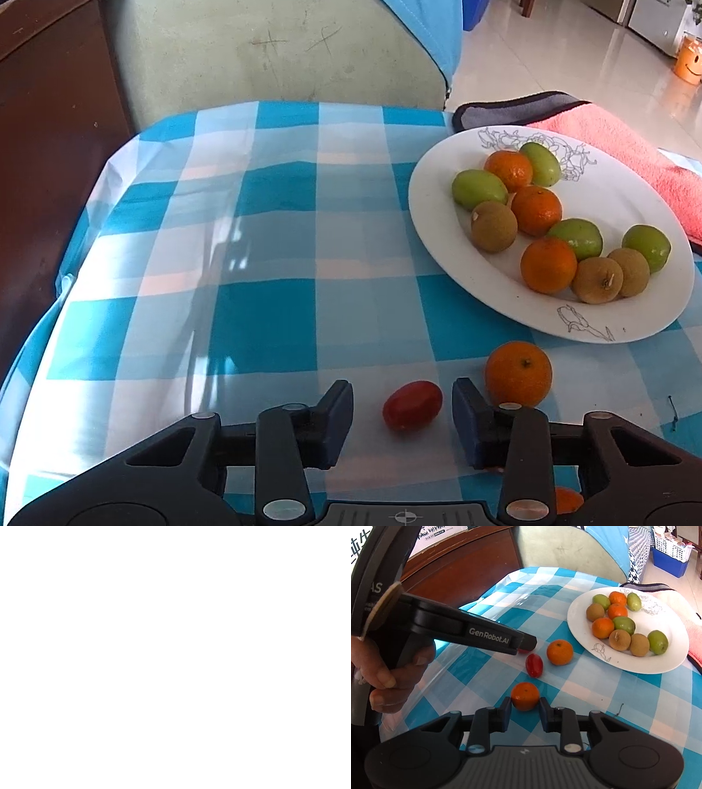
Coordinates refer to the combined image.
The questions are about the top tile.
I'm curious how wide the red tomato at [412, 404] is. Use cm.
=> around 2.8 cm
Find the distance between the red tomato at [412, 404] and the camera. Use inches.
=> around 6.7 in
